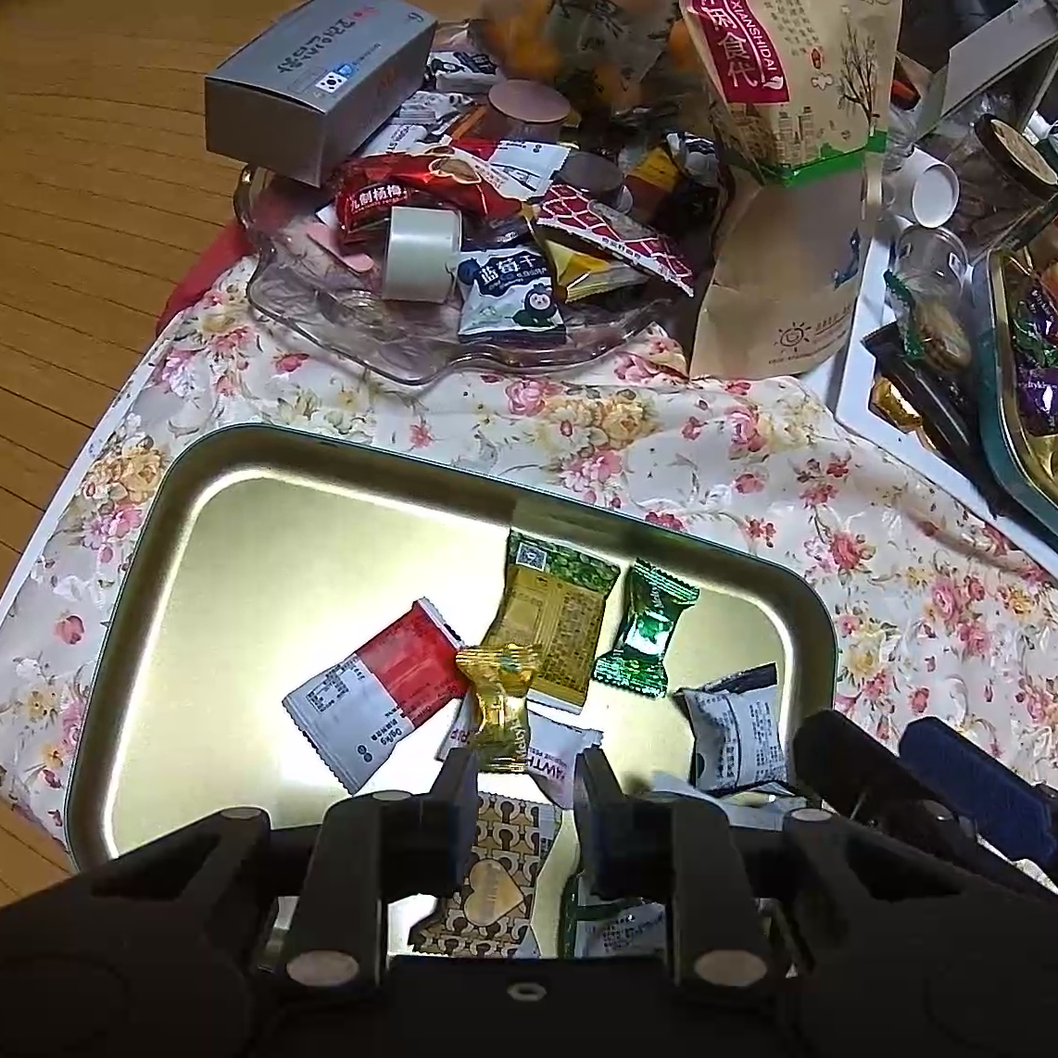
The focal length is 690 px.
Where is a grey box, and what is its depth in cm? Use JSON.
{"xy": [319, 83], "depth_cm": 25.5}
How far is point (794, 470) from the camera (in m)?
0.334
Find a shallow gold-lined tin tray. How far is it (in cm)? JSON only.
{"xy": [226, 518], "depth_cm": 28.4}
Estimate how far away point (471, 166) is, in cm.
30.1
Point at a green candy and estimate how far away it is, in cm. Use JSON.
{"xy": [642, 638], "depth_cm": 30.4}
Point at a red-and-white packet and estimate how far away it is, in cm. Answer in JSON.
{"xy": [384, 691], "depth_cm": 27.2}
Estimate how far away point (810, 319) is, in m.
0.324
